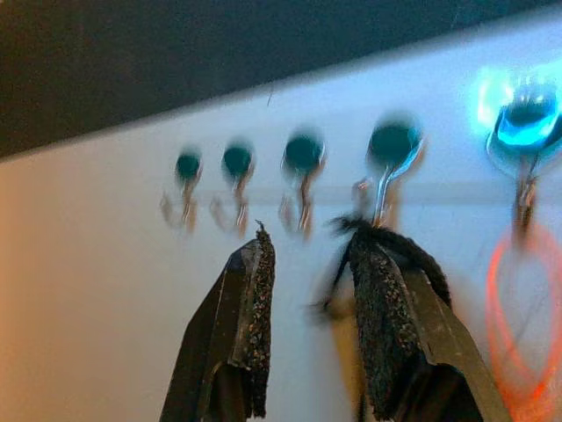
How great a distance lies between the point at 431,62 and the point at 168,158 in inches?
6.49

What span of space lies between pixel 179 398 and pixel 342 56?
0.145 m

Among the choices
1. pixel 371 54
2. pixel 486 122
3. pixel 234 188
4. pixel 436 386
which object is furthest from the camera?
pixel 234 188

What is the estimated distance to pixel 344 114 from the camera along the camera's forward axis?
0.483ft

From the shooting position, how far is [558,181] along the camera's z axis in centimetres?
10.1

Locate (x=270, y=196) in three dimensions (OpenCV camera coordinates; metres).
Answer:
(-0.006, -0.004, 0.171)

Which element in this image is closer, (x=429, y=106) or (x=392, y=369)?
(x=392, y=369)

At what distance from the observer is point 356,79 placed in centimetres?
14.6

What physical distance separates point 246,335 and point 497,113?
0.341 feet

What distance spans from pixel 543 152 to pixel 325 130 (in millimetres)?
78

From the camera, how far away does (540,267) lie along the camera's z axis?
103 mm

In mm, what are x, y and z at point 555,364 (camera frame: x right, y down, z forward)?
(78, 46, 101)

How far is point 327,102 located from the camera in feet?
0.503

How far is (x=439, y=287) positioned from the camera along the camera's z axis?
0.366ft

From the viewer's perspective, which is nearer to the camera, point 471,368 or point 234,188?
point 471,368

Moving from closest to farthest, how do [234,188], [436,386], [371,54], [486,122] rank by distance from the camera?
[436,386] → [486,122] → [371,54] → [234,188]

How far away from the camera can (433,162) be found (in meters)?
0.124

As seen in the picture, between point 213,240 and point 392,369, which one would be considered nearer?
point 392,369

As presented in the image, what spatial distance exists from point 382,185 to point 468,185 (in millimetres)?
30

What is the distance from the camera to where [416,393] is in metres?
0.068

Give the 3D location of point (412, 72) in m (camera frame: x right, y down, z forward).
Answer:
(0.048, -0.049, 0.131)

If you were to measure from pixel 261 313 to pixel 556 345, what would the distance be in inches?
3.44

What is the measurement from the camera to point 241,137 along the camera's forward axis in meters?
0.187
